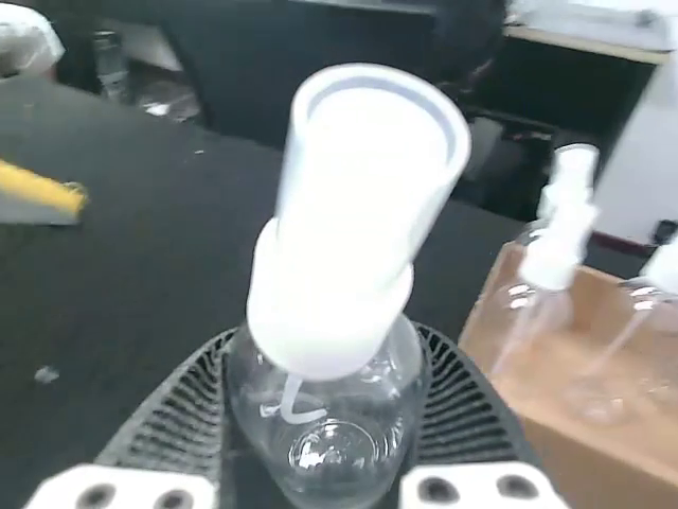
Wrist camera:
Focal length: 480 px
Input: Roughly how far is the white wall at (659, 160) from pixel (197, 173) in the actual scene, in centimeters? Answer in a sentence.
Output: As the crow flies, the white wall at (659, 160) to pixel (197, 173) is 176.2 centimeters.
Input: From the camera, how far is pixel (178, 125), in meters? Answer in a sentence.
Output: The z-distance from the camera to pixel (178, 125) is 0.615 meters.
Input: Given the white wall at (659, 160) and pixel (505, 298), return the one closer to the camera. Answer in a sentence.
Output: Of the white wall at (659, 160) and pixel (505, 298), nearest the camera position is pixel (505, 298).
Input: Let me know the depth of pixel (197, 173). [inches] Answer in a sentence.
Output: The range from the camera to pixel (197, 173) is 20.5 inches.
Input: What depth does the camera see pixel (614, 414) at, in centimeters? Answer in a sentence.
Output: In camera coordinates, pixel (614, 414) has a depth of 31.2 centimeters.
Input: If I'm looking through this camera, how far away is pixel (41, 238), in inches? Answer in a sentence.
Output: The distance between the lens and pixel (41, 238) is 16.5 inches.
